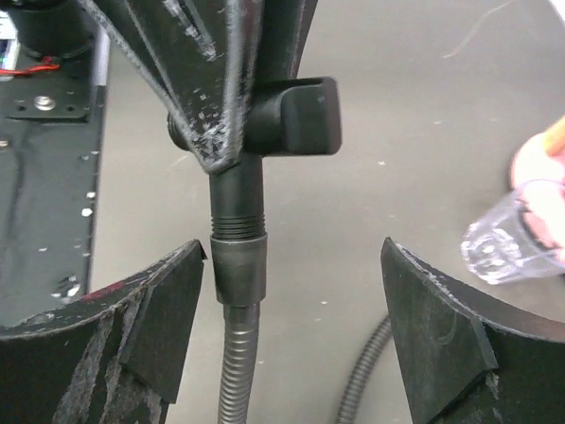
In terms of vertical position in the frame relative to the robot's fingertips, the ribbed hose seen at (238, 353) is further down.
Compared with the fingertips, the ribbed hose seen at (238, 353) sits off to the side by 0.022m to the left.
